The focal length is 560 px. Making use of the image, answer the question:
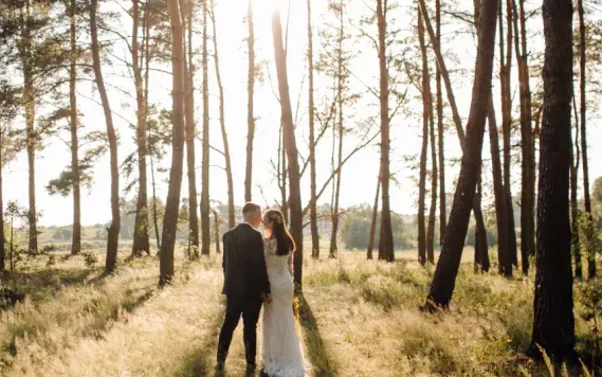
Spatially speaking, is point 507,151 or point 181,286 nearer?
point 181,286

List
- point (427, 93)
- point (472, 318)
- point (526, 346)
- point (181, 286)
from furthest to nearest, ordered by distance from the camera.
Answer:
point (427, 93) > point (181, 286) > point (472, 318) > point (526, 346)

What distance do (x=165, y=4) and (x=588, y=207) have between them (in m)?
16.2

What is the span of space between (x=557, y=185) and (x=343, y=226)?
33.1 m

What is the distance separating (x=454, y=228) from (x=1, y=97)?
1331 centimetres

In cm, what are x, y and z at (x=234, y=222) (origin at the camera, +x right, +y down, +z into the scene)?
(-303, 151, 2487)

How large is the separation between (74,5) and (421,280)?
13.5 metres

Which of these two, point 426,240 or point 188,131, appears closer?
point 188,131

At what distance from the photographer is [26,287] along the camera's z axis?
41.1 feet

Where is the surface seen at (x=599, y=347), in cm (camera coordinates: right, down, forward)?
(345, 184, 732)

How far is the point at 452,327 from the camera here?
806 centimetres

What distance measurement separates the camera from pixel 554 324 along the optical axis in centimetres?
706

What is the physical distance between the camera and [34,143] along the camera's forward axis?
21.5 meters

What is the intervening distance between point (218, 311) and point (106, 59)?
42.5 ft

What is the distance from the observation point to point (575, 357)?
6.96 metres

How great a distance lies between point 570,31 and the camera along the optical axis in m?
7.08

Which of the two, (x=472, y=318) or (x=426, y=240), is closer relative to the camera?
(x=472, y=318)

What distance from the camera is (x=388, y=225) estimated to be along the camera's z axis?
2312 centimetres

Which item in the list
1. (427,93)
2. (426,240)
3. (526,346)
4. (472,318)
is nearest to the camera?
(526,346)

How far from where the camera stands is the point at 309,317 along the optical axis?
32.0 ft

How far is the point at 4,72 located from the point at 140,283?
8.91 meters

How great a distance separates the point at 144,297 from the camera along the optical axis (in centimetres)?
1113

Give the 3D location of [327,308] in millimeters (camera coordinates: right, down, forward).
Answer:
(425, 2140, 10444)
